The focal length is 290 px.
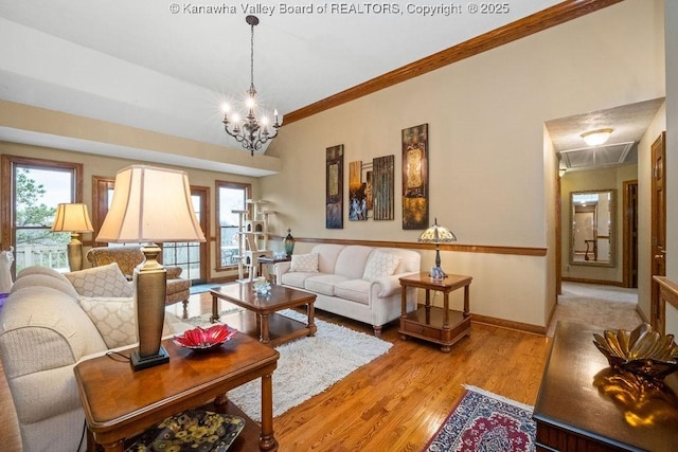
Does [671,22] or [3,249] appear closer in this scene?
[671,22]

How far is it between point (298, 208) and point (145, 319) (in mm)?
4824

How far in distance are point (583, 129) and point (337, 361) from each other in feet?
12.3

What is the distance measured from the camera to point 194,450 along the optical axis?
3.94 feet

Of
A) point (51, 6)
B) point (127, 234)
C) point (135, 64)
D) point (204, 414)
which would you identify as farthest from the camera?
point (135, 64)

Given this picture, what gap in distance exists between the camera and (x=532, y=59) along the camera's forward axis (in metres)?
3.18

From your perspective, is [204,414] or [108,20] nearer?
[204,414]

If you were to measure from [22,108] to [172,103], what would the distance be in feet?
5.42

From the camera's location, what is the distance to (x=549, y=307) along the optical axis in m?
3.59

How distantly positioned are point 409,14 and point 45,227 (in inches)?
229

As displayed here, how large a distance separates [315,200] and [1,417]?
447 cm

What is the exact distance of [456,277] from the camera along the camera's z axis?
126 inches

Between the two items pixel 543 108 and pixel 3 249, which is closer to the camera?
pixel 543 108

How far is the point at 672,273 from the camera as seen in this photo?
4.92 feet

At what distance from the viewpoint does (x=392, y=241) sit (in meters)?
4.38

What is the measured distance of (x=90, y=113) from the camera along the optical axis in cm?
404

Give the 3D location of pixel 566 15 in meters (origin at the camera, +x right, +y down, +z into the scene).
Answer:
(2.30, -2.13, 2.94)

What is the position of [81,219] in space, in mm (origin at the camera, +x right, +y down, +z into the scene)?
(-2874, -71, 3238)

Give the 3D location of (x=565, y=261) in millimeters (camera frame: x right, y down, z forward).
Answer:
(4970, 791, 6387)

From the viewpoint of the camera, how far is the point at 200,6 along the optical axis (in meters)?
3.00

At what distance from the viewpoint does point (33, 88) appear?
11.3 feet

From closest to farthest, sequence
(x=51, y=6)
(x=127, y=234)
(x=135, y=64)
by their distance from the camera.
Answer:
1. (x=127, y=234)
2. (x=51, y=6)
3. (x=135, y=64)

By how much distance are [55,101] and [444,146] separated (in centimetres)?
503
